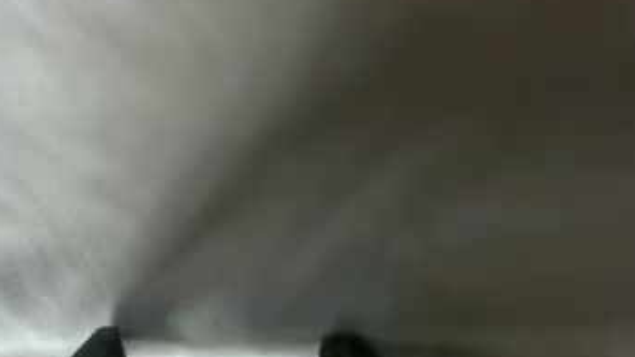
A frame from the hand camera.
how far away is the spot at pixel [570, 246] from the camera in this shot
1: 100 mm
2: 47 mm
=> 1
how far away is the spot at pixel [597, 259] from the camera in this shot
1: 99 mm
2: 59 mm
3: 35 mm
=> 1
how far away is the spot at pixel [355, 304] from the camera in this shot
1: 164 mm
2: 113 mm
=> 2
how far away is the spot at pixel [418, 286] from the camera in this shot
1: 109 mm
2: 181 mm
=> 1
